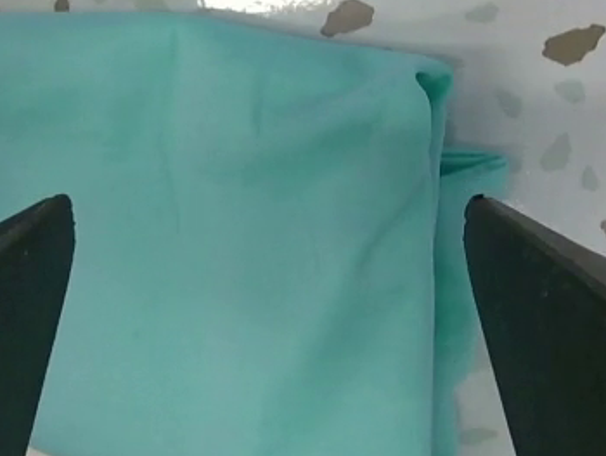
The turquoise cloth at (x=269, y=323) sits 0.112 meters from the gripper's fingertips.
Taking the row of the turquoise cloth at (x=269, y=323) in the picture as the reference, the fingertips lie above it.
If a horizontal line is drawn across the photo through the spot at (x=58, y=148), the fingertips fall below it.
